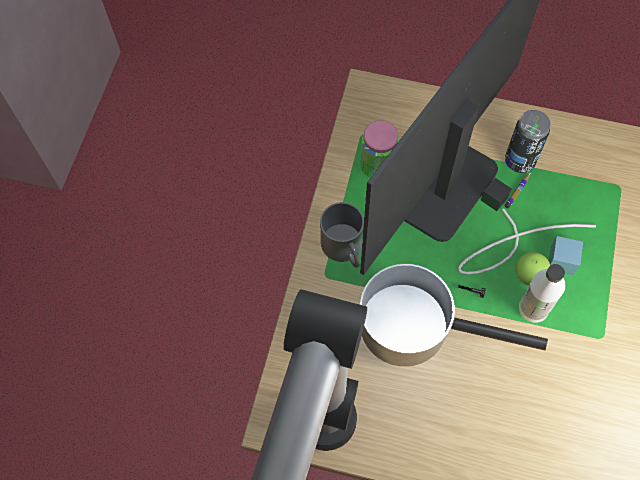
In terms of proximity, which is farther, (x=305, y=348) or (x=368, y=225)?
(x=368, y=225)

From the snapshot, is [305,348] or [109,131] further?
[109,131]

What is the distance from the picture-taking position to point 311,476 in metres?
2.328

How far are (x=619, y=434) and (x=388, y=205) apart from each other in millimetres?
596

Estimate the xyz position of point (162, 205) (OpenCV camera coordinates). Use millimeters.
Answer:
(-489, -107, 2676)

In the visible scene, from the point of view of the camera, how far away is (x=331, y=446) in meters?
1.513

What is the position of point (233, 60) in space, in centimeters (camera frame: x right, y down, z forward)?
(-29.1, -60.4, 290.1)

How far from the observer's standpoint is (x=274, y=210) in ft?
8.739

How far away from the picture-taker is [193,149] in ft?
9.050

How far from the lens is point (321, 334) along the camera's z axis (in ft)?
3.574

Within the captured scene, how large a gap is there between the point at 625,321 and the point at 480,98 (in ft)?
1.654

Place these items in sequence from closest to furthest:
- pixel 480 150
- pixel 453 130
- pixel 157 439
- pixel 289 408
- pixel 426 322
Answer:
pixel 289 408 → pixel 453 130 → pixel 426 322 → pixel 480 150 → pixel 157 439

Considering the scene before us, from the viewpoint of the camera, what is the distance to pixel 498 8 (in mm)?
2976

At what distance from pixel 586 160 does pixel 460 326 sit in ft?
1.649

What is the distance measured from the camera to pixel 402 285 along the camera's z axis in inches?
65.64

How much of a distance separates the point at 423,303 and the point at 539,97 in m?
1.410

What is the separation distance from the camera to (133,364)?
246.5 cm
